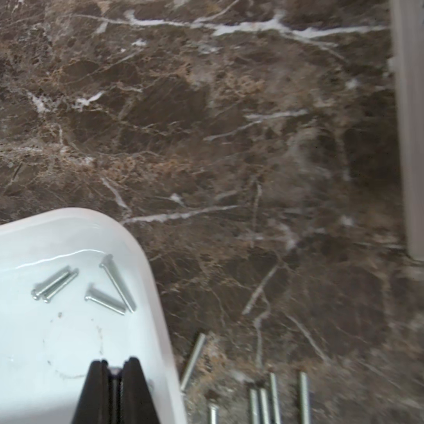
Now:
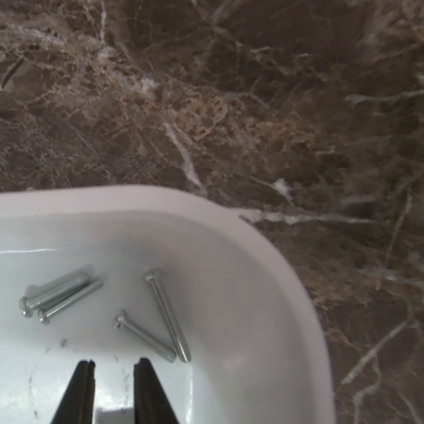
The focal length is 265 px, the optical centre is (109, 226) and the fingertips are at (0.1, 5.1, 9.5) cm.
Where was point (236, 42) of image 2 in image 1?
[133, 126]
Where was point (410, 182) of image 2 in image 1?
[257, 177]
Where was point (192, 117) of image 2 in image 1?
[116, 171]
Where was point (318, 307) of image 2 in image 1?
[214, 266]
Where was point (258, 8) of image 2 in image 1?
[142, 106]
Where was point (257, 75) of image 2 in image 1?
[149, 140]
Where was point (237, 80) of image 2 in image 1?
[138, 145]
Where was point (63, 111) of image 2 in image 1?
[45, 184]
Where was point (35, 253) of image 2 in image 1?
[37, 264]
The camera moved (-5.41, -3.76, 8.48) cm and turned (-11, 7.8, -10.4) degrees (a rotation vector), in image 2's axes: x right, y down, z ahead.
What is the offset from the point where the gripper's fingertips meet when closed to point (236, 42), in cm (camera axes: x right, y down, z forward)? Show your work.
Same point in image 1: (133, 126)
Lens distortion: small
With the camera's turn undone = (133, 126) rotated by (11, -7.8, 10.4) degrees = (122, 67)
Parallax in x = 122 − 236 = -114 px
Pixels from centre = 122 − 109 = 13 px
Depth = (focal length × move right − pixels from centre × move ahead) ÷ parallax = (265 × (-5.41) − 13 × 8.48) ÷ (-114) = (-1433.65 − 110.24) ÷ (-114) = -1543.89 ÷ (-114) = 13.5 cm
Right of the camera ≈ 6.5 cm
Down from the camera ≈ -8.8 cm
From the fingertips = (right, down, depth) − fingertips = (6.5, -8.8, 13.5) − (0.1, 5.1, 9.5) = (6.4, -13.9, 4.0) cm
Would the fingertips close on that exact spot? no
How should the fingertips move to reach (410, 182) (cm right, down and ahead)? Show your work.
Same point in image 1: (257, 177)
Lens distortion: small
With the camera's turn undone = (257, 177) rotated by (11, -7.8, 10.4) degrees = (229, 152)
Parallax in x = 229 − 410 = -181 px
Pixels from centre = 229 − 109 = 120 px
Depth = (focal length × move right − pixels from centre × move ahead) ÷ parallax = (265 × (-5.41) − 120 × 8.48) ÷ (-181) = (-1433.65 − 1017.6) ÷ (-181) = -2451.25 ÷ (-181) = 13.5 cm
Right of the camera ≈ 15.5 cm
Down from the camera ≈ -2.1 cm
From the fingertips = (right, down, depth) − fingertips = (15.5, -2.1, 13.5) − (0.1, 5.1, 9.5) = (15.4, -7.2, 4.0) cm
Would the fingertips close on that exact spot? no
